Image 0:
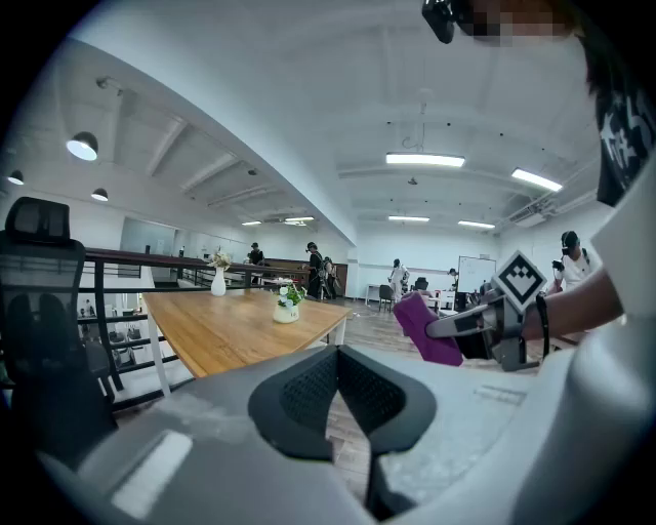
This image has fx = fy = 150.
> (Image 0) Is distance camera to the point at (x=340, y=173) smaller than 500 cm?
yep
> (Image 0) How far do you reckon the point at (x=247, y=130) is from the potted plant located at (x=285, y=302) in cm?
around 170.1 cm
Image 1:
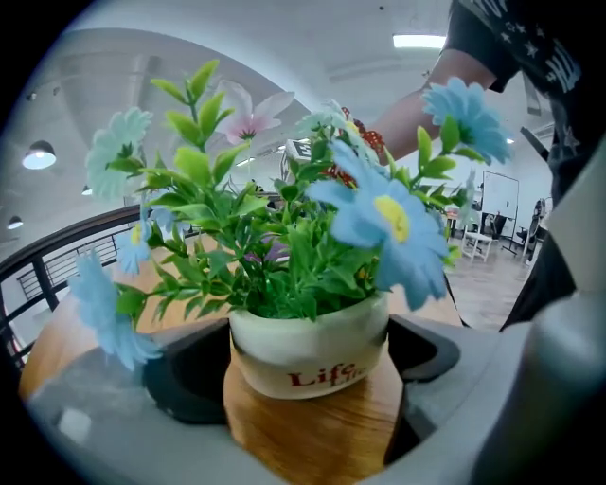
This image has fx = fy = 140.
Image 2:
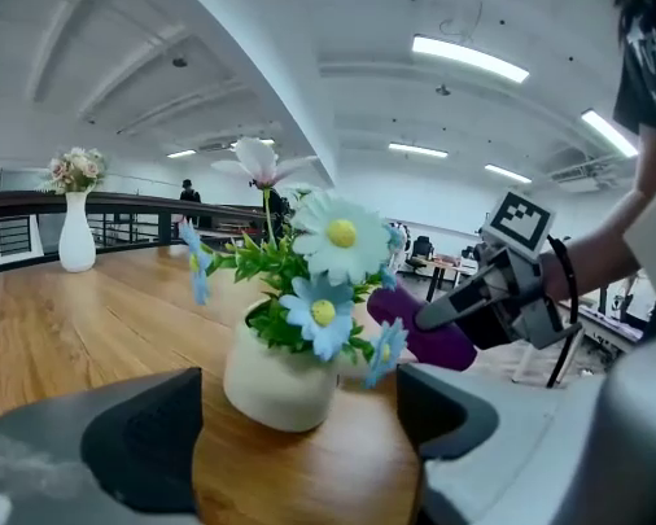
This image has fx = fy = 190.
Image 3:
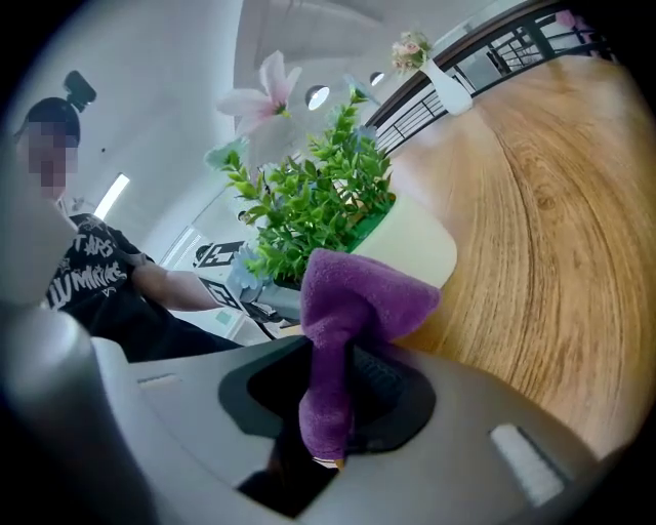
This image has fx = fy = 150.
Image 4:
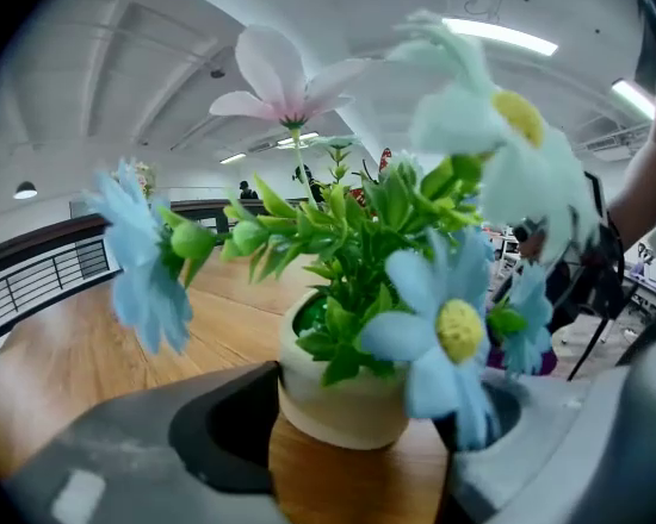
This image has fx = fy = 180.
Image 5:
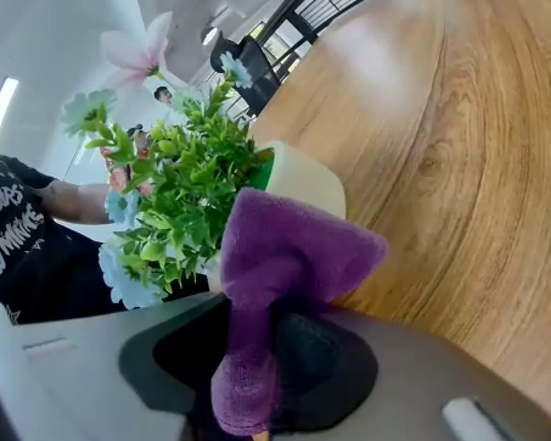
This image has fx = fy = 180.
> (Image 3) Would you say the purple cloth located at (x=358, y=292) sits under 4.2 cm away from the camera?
nope
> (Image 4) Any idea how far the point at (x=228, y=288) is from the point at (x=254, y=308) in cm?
around 11.3 cm
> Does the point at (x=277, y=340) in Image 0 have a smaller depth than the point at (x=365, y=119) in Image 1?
yep
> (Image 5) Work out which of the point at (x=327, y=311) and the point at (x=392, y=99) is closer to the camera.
the point at (x=327, y=311)
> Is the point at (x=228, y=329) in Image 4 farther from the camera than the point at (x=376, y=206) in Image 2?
nope
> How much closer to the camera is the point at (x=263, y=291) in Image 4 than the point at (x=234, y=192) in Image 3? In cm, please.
218.4 cm
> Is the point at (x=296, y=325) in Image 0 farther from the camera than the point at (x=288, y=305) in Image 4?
yep
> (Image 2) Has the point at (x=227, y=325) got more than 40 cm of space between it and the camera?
nope
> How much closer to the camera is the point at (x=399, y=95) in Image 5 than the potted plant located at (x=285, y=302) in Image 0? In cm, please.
48.3 cm
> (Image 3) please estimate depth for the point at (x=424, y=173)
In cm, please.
around 26.4 cm
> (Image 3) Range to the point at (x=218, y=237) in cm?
around 257.9 cm
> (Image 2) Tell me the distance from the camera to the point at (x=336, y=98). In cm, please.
around 301.6 cm
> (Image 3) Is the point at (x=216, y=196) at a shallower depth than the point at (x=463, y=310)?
nope
